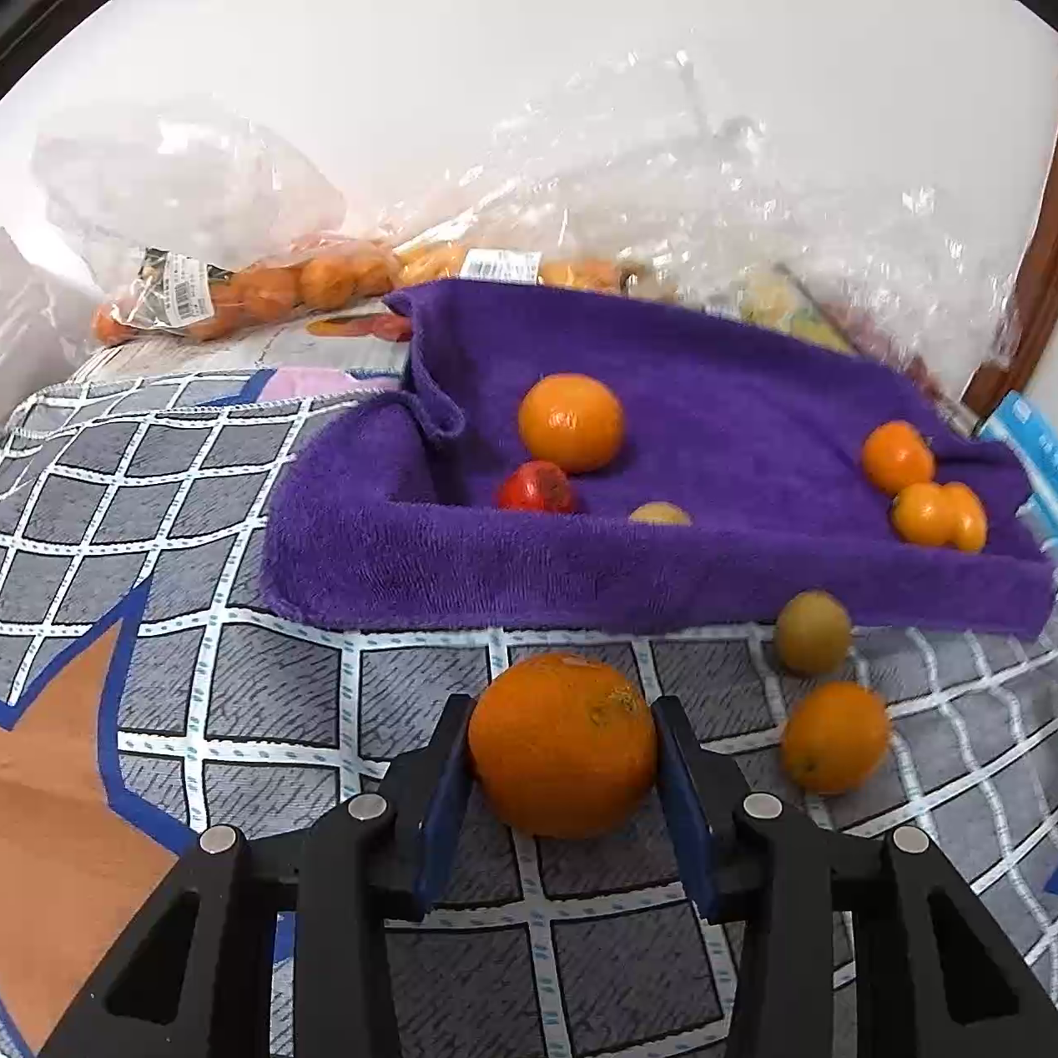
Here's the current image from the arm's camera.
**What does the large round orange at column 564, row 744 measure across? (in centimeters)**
To grasp the large round orange at column 564, row 744, the gripper must open about 3.8 centimeters.

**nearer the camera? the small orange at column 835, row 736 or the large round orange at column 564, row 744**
Comparing how far the small orange at column 835, row 736 and the large round orange at column 564, row 744 are from the camera, the nearer is the large round orange.

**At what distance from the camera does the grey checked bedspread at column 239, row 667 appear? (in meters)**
Looking through the camera, the grey checked bedspread at column 239, row 667 is about 0.114 meters away.

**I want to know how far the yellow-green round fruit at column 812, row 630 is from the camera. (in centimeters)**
The yellow-green round fruit at column 812, row 630 sits 14.4 centimeters from the camera.

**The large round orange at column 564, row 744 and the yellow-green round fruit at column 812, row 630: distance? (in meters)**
In the real scene, the large round orange at column 564, row 744 and the yellow-green round fruit at column 812, row 630 are separated by 0.093 meters, point to point.

